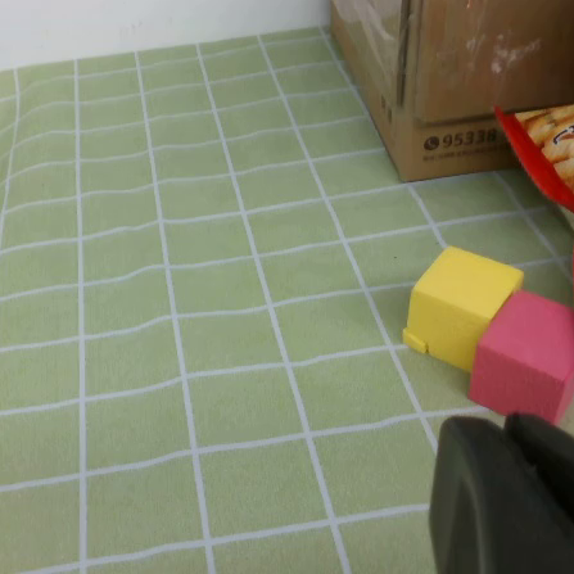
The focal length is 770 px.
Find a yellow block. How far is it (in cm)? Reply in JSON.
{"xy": [464, 306], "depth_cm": 33.4}
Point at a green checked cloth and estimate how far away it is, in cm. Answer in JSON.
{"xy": [171, 319], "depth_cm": 40.0}
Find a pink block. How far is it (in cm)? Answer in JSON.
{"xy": [529, 357], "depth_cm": 30.9}
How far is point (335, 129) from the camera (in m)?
0.518
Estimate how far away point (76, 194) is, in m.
0.495
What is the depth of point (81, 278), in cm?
43.2
